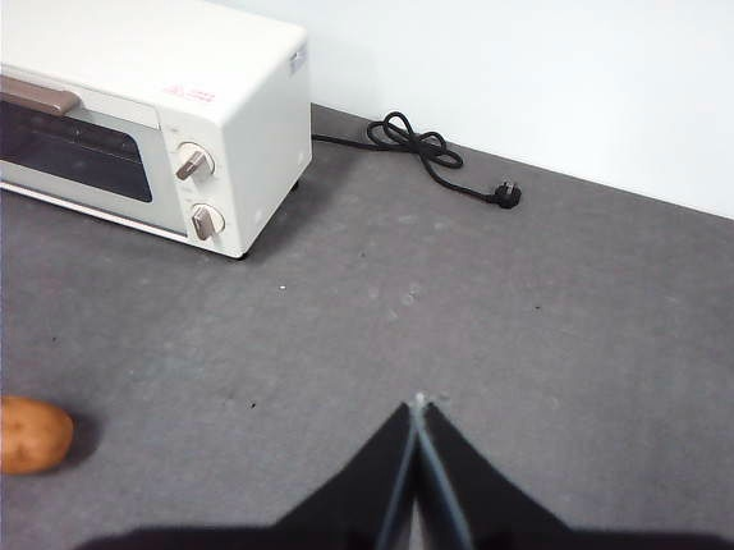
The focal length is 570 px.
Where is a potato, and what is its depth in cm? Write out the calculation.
Location: (32, 434)
Endpoints: (37, 400), (37, 472)
Apparent span = 472 - 400 = 72 px
True span ≈ 5.8 cm
Depth = focal length × true span / apparent span = 570 × 5.8 / 72 = 45.9 cm
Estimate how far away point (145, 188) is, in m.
0.608
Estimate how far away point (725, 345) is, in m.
0.700
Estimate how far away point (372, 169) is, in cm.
82.6
